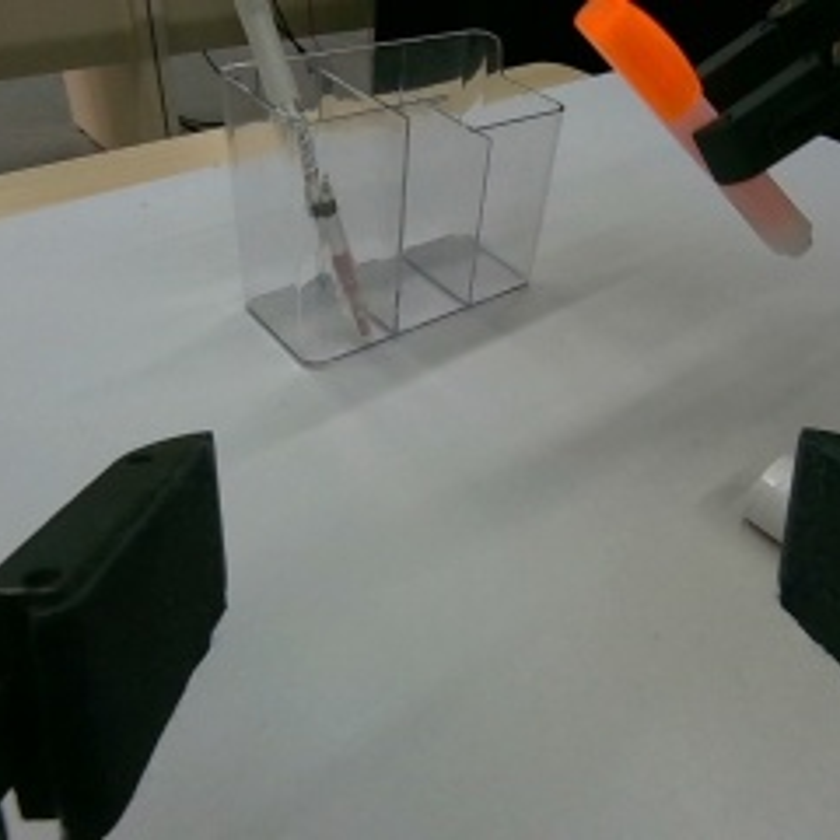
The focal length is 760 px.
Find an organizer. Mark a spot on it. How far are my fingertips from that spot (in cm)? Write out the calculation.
Where the fingertips would meet: at (509, 470), depth: about 11.4 cm
Organizer: at (432, 131), depth: about 27.2 cm
Ahead = object depth - fingertip depth = 27.2 - 11.4 = 15.8 cm
Right of the fingertips: about -1.4 cm
Down from the fingertips: about -11.1 cm
Total distance = sqrt(ahead^2 + right^2 + down^2) = sqrt(15.8^2 + (-1.4)^2 + (-11.1)^2) = 19.4 cm
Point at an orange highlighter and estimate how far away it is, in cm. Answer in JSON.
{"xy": [677, 99], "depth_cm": 23.1}
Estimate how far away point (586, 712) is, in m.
0.210
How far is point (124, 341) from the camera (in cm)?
31.5
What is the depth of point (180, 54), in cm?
166.0
